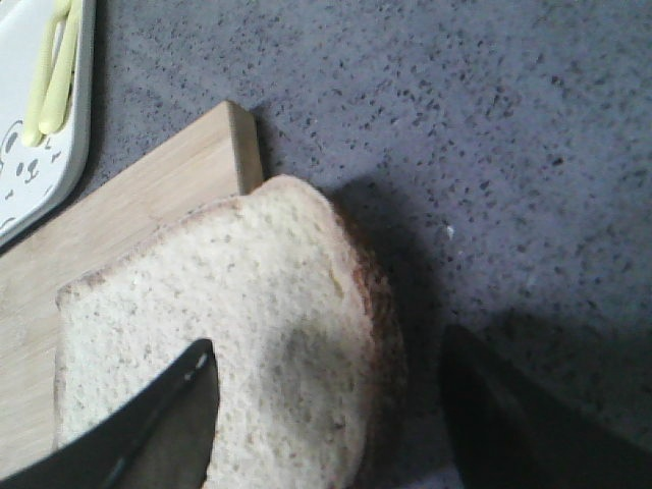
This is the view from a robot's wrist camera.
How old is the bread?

I can't tell the bread's age from the photo.

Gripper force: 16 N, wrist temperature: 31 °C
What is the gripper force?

The gripper force is 16 N.

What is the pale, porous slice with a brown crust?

a slice of bread

remaining TCP advance to the bread at (223, 295)?

~0.041 m

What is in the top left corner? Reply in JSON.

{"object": "white tray with pale yellow-green sticks on it"}

